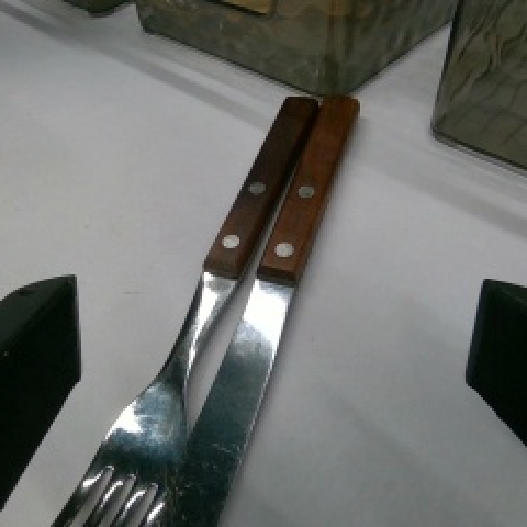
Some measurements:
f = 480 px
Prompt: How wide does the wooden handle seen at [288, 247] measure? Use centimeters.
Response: Somewhere near 1.4 centimeters.

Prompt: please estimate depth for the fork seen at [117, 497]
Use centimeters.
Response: Roughly 11.9 centimeters.

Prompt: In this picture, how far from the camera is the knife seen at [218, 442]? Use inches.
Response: Roughly 4.8 inches from the viewpoint.

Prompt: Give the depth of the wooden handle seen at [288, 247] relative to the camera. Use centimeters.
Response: Approximately 15.3 centimeters.

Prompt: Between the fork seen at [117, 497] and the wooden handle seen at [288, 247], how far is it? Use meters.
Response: Straight line: 0.087 meters.

